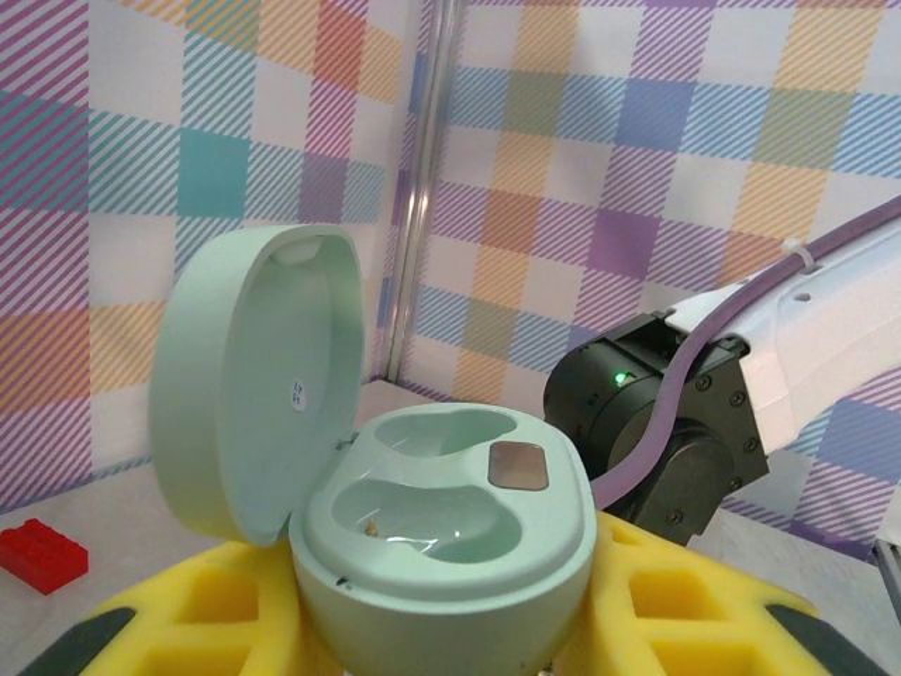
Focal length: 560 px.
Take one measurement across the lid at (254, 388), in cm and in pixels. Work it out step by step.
Real span ≈ 3.8 cm
Opposite edges: (244, 540), (266, 227)
Span in the image = √((266 - 244)² + (540 - 227)²) = 314 px
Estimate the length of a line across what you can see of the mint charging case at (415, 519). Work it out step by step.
Real span ≈ 6.0 cm
Opposite edges: (174, 294), (556, 650)
Span in the image = √((556 - 174)² + (650 - 294)²) = 522 px
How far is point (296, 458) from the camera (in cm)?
8.5
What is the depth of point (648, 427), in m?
0.194
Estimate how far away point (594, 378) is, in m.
0.234
